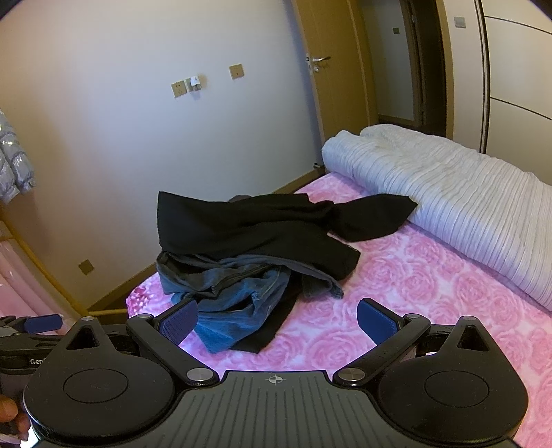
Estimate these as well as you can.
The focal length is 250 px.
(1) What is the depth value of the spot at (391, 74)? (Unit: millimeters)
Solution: 2837 mm.
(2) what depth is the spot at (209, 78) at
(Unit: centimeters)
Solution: Its depth is about 140.0 cm.
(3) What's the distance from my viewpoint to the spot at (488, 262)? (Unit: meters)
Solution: Its depth is about 0.551 m.
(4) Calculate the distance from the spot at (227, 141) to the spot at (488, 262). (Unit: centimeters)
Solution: My estimate is 166.4 cm.
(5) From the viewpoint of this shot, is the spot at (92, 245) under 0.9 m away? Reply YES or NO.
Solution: NO
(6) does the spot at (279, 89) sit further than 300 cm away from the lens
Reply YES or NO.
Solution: NO
